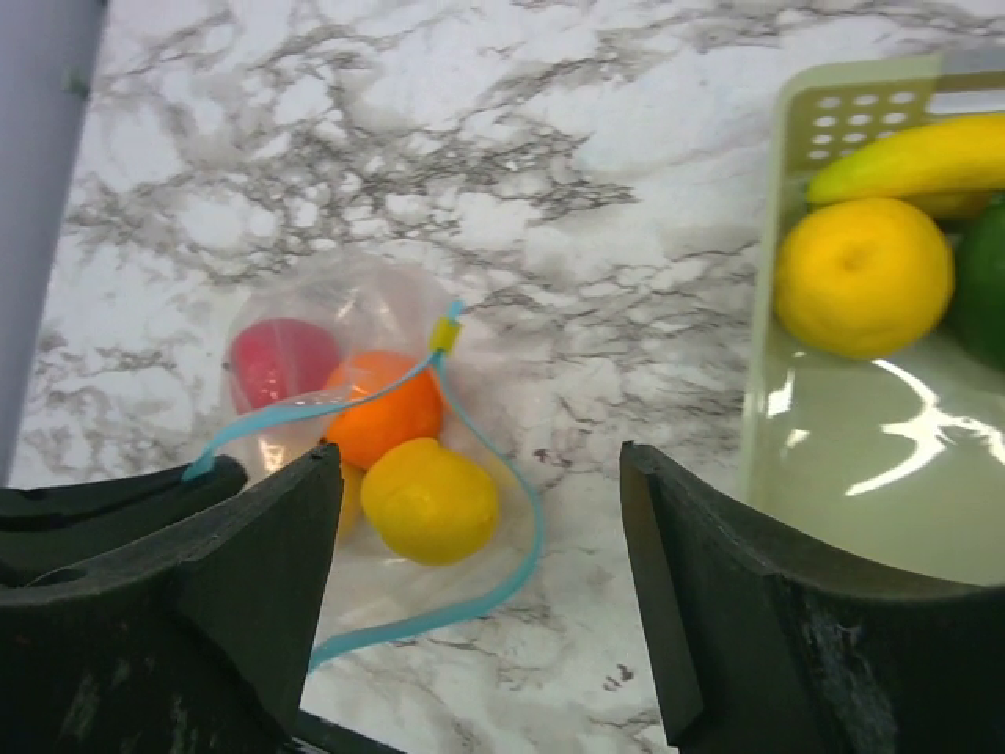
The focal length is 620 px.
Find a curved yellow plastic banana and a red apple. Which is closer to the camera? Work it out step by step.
Curved yellow plastic banana: pixel (953, 156), depth ≈ 26.6 cm
Red apple: pixel (285, 357), depth ≈ 38.1 cm
Compare the depths: 26.6 < 38.1
Closer: curved yellow plastic banana
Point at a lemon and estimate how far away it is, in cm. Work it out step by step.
Position in the image: (864, 267)
Endpoints: (862, 200), (862, 358)
Size in the image = 358 − 200 = 158 px
Actual size ≈ 7.3 cm
Distance from the camera = focal length × actual size / size in the image = 620 × 7.3 / 158 = 28.6 cm
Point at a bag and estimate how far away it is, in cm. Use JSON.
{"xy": [347, 325], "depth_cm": 45.3}
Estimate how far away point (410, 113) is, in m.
0.46
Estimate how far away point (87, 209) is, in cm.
57.7
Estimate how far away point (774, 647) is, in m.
0.07
